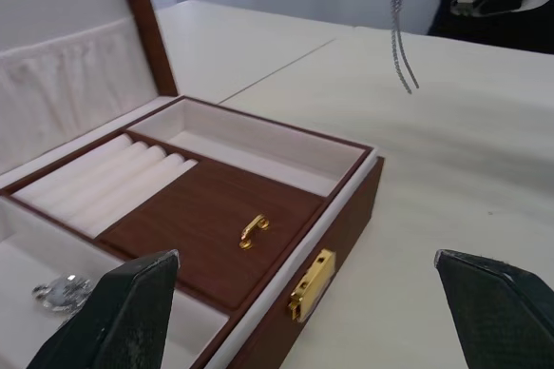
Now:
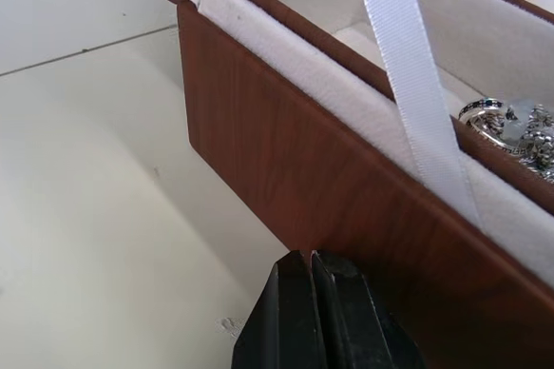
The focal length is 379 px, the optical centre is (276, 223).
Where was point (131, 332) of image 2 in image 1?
out of view
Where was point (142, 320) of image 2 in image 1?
out of view
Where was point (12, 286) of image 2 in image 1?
out of view
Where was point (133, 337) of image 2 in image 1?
out of view
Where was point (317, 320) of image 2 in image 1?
on the gripper
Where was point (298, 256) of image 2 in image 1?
on the gripper
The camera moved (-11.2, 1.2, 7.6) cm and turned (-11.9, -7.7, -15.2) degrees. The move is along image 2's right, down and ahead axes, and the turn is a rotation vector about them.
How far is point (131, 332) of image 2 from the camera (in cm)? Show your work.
Same point in image 1: out of view, so can't triangulate
Depth ≈ 9.8 cm
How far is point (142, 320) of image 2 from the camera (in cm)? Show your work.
Same point in image 1: out of view, so can't triangulate
Depth ≈ 10.0 cm
